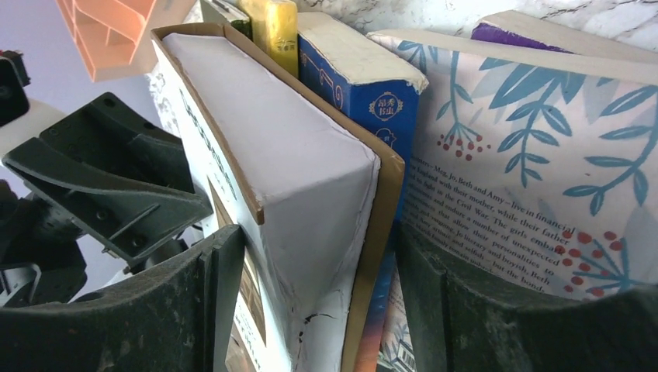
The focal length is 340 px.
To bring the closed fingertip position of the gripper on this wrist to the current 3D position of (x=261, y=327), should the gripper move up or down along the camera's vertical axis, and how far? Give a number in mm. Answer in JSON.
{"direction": "down", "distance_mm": 50}

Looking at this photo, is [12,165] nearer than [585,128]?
No

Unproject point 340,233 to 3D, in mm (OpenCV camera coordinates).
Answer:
(3, 15, 110)

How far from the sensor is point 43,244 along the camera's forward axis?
300 millimetres

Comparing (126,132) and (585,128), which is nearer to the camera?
(585,128)

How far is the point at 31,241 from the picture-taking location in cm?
29.4

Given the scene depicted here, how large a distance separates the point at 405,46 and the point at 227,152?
0.080 meters

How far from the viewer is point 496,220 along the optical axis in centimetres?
12.2

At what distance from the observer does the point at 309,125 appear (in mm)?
115

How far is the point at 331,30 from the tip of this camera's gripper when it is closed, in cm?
9.4

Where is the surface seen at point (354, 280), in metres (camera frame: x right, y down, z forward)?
(0.009, 0.035, 0.128)

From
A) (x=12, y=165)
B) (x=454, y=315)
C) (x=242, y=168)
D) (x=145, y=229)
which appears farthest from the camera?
(x=145, y=229)

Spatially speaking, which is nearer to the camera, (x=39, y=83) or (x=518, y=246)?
(x=518, y=246)

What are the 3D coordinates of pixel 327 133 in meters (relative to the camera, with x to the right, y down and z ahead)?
(-0.001, -0.018, 0.111)

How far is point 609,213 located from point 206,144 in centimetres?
13.7

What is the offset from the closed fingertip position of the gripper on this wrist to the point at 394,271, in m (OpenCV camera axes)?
(0.036, 0.022, 0.015)

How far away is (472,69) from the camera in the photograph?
11.2 cm

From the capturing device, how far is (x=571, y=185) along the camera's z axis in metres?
0.099

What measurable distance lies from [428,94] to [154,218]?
0.198m

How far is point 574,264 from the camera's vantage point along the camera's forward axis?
0.106 m

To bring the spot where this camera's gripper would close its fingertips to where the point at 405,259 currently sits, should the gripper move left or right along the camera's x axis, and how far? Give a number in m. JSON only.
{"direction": "right", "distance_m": 0.032}

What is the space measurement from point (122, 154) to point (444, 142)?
0.809ft

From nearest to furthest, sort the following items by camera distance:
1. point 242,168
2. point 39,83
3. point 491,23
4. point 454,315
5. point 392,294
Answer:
point 454,315, point 242,168, point 491,23, point 392,294, point 39,83

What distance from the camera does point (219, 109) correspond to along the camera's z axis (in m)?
0.127

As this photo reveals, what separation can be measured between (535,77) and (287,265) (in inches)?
3.68

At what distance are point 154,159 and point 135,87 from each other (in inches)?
20.12

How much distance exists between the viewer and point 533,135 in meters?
0.102
